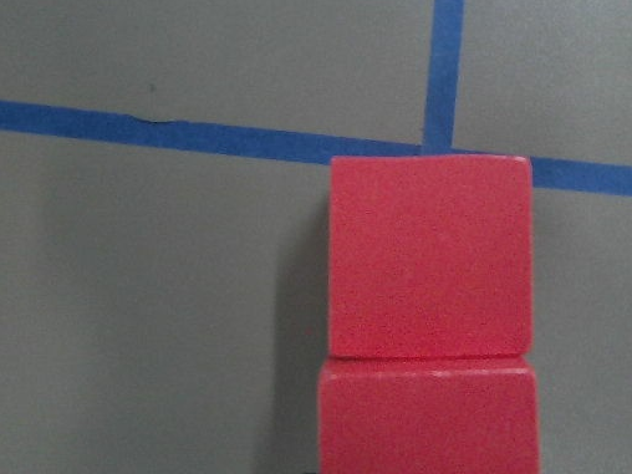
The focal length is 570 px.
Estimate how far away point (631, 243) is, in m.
0.190
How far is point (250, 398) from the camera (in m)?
0.190
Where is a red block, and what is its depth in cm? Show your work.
Location: (443, 426)
Endpoints: (320, 427), (537, 425)
Size in pixels = √((537 - 320)² + (427 - 425)²) = 217 px
True size ≈ 5.0 cm
Distance = focal length · true size / size in pixels = 570 · 5.0 / 217 = 13.1 cm
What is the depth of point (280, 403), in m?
0.190
